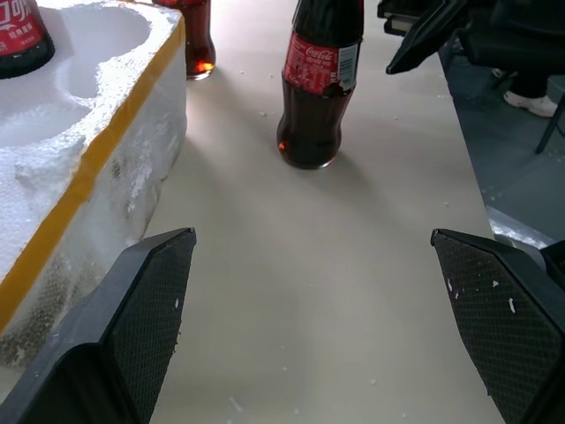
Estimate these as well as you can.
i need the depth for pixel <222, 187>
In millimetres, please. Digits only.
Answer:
251
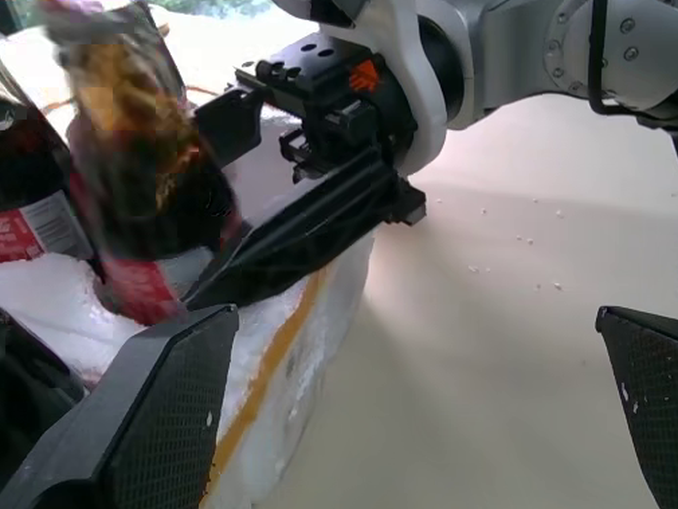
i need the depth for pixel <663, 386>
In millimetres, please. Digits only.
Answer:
76
